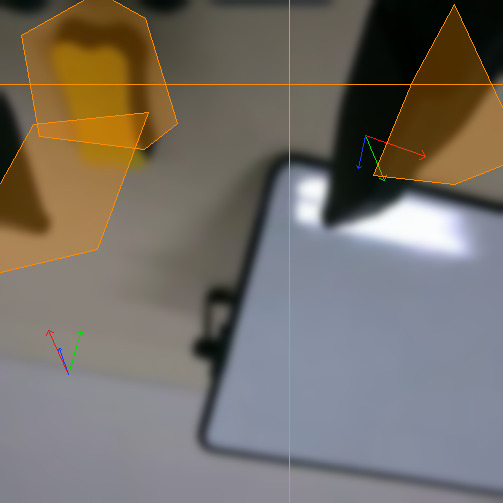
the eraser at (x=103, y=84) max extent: 7.1 centimetres
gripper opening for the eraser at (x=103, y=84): 3.7 centimetres
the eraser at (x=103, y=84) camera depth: 18.5 centimetres
